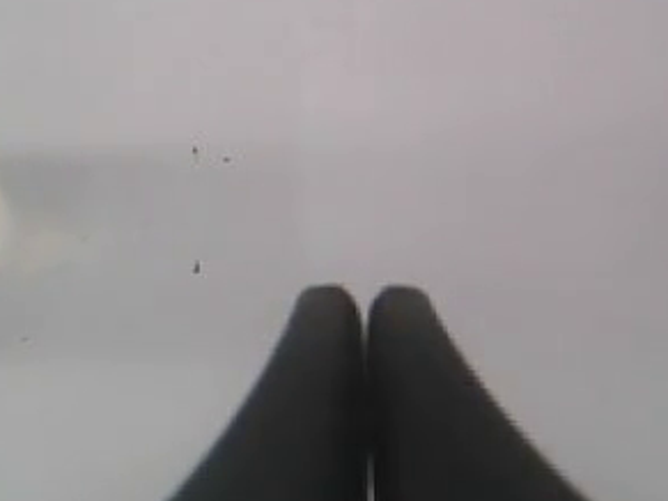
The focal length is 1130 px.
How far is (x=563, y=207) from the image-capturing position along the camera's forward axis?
39.5cm

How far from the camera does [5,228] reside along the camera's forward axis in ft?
1.269

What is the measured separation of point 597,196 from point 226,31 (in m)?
0.178

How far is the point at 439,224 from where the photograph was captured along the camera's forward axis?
1.279 ft

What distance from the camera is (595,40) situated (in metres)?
0.473

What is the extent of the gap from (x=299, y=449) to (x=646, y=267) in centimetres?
30.5

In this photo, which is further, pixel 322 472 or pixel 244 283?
pixel 244 283

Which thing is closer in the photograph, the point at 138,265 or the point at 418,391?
the point at 418,391

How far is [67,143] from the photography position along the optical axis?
0.423 meters

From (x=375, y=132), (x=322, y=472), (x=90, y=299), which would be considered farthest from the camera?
(x=375, y=132)

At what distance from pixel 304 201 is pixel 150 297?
0.067m

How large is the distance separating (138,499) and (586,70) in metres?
0.253

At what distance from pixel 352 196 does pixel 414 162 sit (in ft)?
0.100

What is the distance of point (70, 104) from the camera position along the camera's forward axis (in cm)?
44.1

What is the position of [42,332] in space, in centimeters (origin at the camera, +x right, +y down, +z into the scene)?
(-8.9, 2.4, 35.5)

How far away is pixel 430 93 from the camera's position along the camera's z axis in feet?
1.462

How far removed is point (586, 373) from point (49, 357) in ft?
0.524

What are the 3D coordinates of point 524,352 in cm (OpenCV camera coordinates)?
(5.7, 3.0, 34.8)

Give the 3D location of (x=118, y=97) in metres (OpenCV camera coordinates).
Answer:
(-0.085, -0.060, 0.444)

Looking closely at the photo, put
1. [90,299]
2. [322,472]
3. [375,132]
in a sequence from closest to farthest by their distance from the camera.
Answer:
[322,472] < [90,299] < [375,132]

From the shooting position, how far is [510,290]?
0.366 m

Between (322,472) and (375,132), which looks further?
(375,132)

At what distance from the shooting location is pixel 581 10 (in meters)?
0.491
